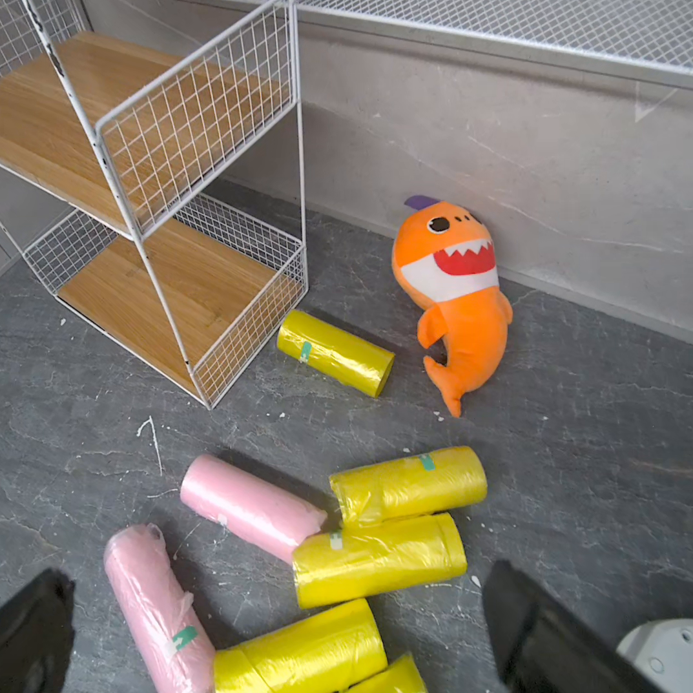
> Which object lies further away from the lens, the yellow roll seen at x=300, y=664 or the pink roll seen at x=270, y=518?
pink roll
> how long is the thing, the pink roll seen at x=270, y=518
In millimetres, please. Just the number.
127
